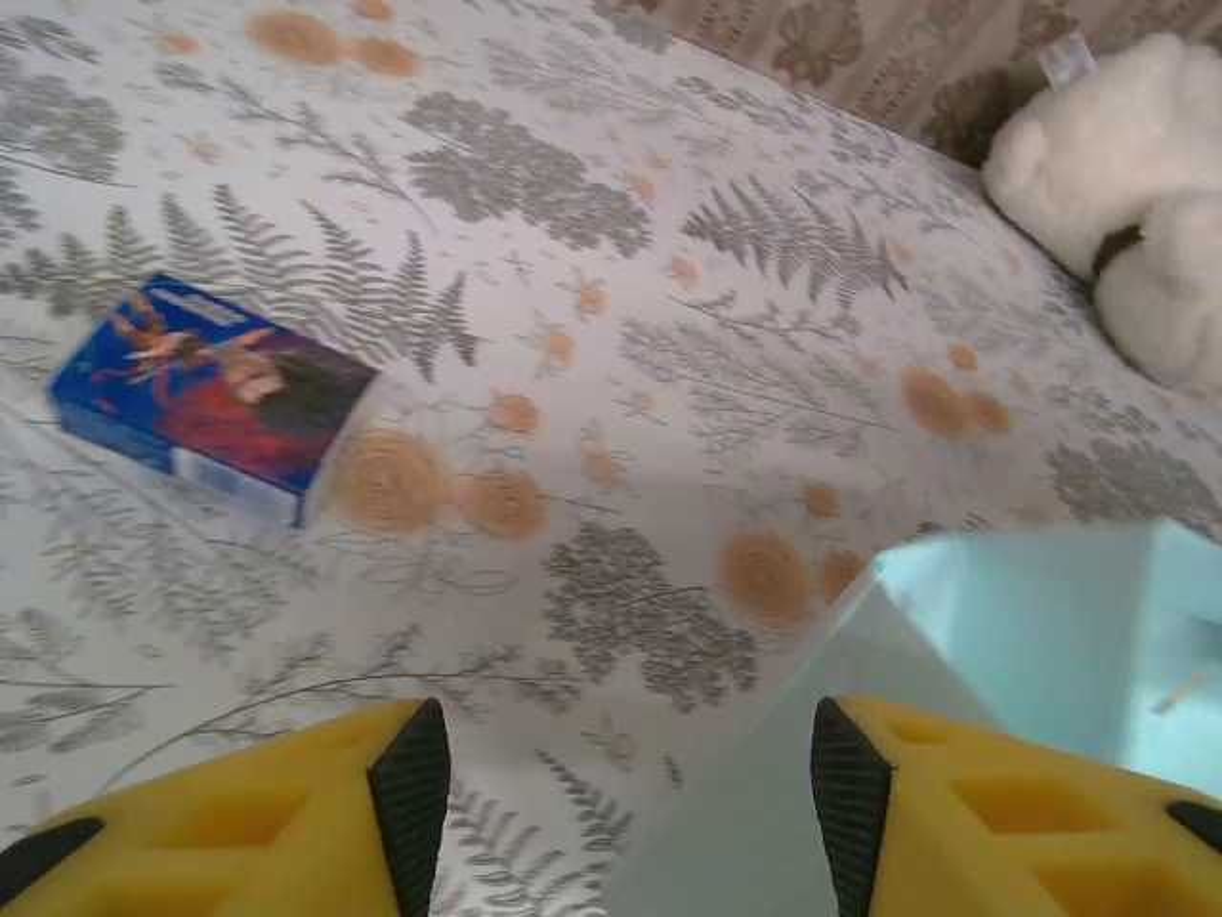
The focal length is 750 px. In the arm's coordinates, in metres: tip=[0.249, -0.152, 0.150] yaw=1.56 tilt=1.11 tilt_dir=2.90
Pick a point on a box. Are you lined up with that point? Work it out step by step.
Box: pixel (1075, 639)
Going straight down, the gripper lands at: (417, 859)
Error right in the picture ≈ 0.083 m
Error up in the picture ≈ 0.023 m
Picture right, in the arm's axes = (cos(yaw), sin(yaw)) = (cos(1.56), sin(1.56)) = (0.011, 1.000)
Picture up, in the arm's axes = (-sin(yaw), cos(yaw)) = (-1.000, 0.011)
Move = error right × picture right + error up × picture up = 0.083 × (0.011, 1.000) + 0.023 × (-1.000, 0.011) = (-0.022, 0.083) m
Target = tip + move = (0.249, -0.152) + (-0.022, 0.083) = (0.227, -0.069) m
Distance to move = √((-0.022)² + 0.083²) = 0.086 m
Lined up (within 0.02 m)? 0.086 ≥ 0.02, so no
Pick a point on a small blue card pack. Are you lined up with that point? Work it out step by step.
Small blue card pack: pixel (184, 383)
Going straight down, the gripper lands at: (417, 859)
Error right in the picture ≈ -0.089 m
Error up in the picture ≈ 0.114 m
Picture right, in the arm's axes = (cos(yaw), sin(yaw)) = (cos(1.56), sin(1.56)) = (0.011, 1.000)
Picture up, in the arm's axes = (-sin(yaw), cos(yaw)) = (-1.000, 0.011)
Move = error right × picture right + error up × picture up = -0.089 × (0.011, 1.000) + 0.114 × (-1.000, 0.011) = (-0.115, -0.088) m
Target = tip + move = (0.249, -0.152) + (-0.115, -0.088) = (0.134, -0.240) m
Distance to move = √((-0.115)² + (-0.088)²) = 0.145 m
Lined up (within 0.02 m)? 0.145 ≥ 0.02, so no
